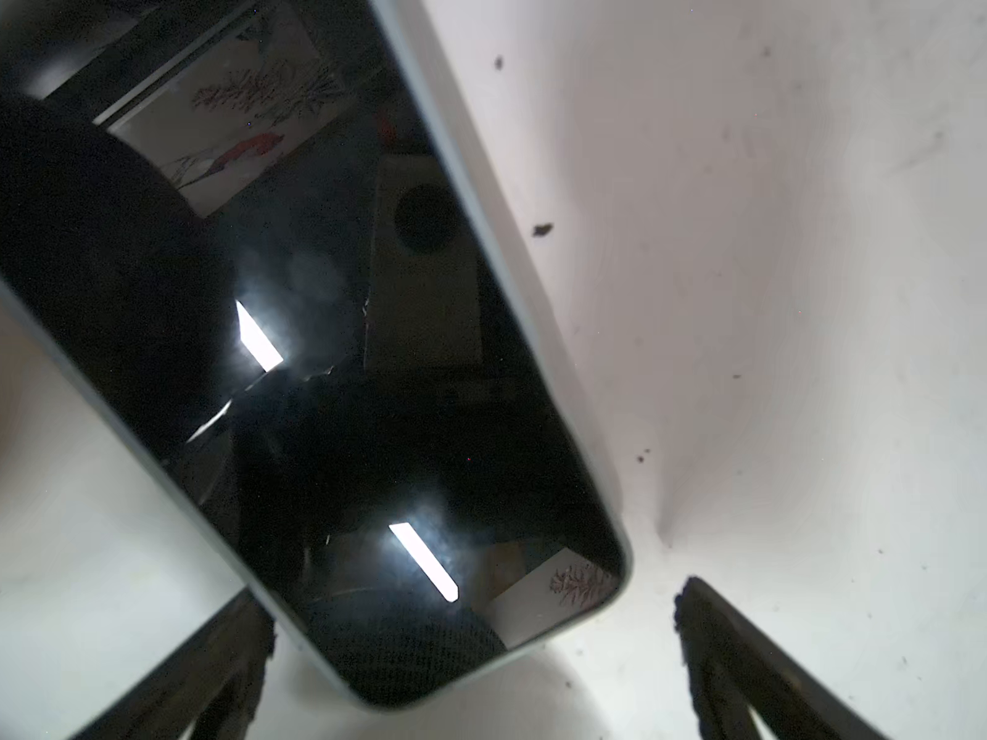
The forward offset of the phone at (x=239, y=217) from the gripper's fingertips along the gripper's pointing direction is 9 millimetres.
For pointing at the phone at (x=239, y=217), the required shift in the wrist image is up.
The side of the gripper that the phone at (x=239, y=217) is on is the left.
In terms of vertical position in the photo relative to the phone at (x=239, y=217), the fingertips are further down.
